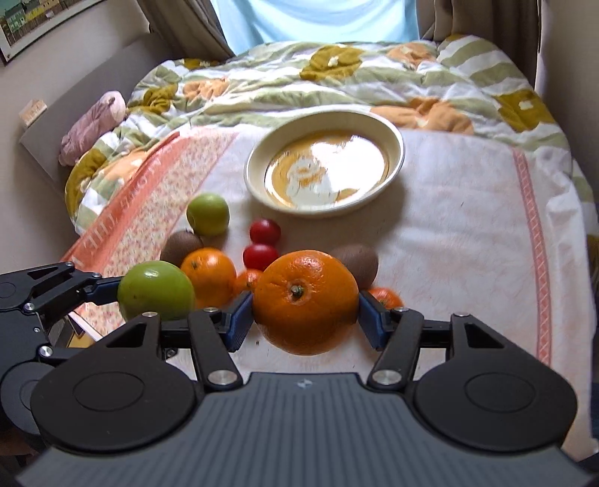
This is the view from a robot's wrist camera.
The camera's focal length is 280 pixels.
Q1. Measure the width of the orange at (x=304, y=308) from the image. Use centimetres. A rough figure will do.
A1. ~5 centimetres

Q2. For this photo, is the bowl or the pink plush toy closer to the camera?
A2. The bowl

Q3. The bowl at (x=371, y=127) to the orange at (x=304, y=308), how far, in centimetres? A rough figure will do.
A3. ~31 centimetres

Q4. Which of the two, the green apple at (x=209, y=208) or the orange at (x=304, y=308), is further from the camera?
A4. The green apple

